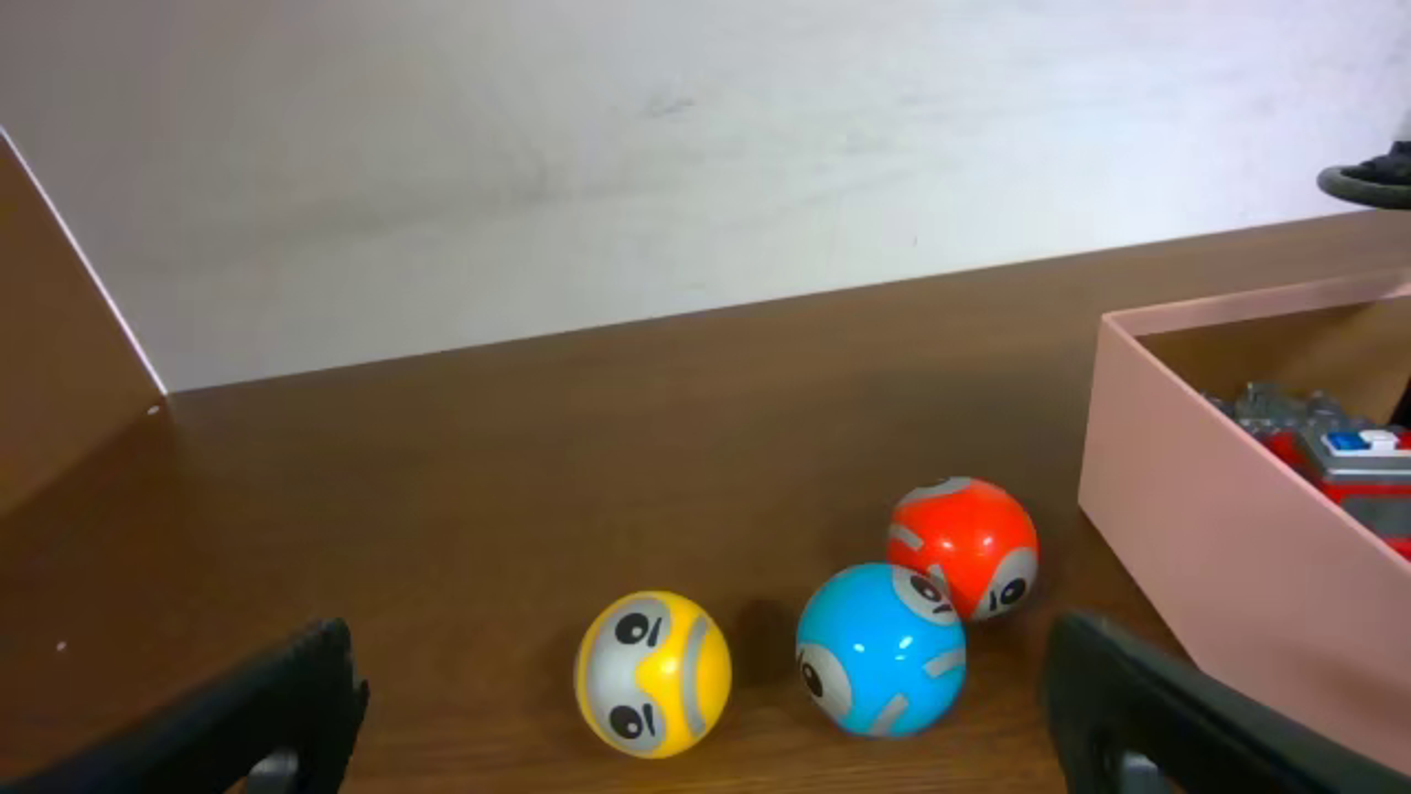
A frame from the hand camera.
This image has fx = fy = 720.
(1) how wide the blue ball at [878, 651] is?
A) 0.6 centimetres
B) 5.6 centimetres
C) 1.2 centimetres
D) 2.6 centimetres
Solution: B) 5.6 centimetres
